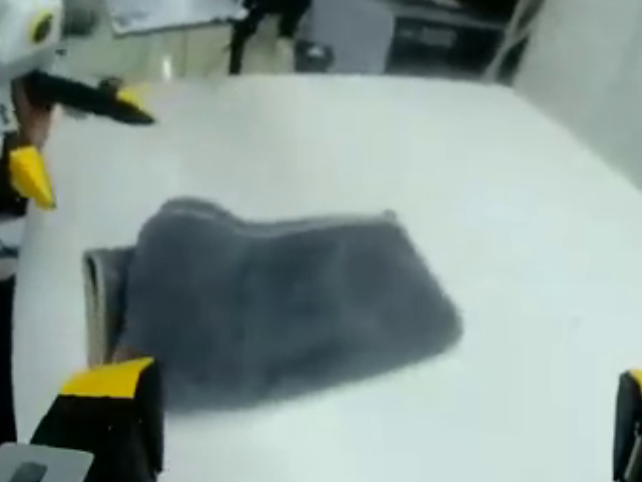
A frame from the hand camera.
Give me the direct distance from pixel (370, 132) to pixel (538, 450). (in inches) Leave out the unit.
21.7
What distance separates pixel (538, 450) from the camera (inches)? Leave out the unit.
11.8
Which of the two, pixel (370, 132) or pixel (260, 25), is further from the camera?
pixel (260, 25)
